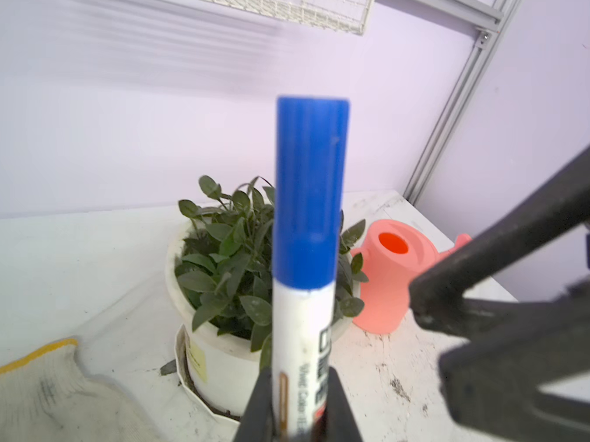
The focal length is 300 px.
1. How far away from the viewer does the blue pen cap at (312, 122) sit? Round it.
Somewhere near 5 cm.
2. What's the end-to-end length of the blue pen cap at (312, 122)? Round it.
Probably 3 cm.
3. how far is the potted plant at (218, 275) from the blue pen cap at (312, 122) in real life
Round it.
roughly 16 cm
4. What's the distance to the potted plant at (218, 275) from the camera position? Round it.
Roughly 19 cm.
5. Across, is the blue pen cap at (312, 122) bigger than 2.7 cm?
no
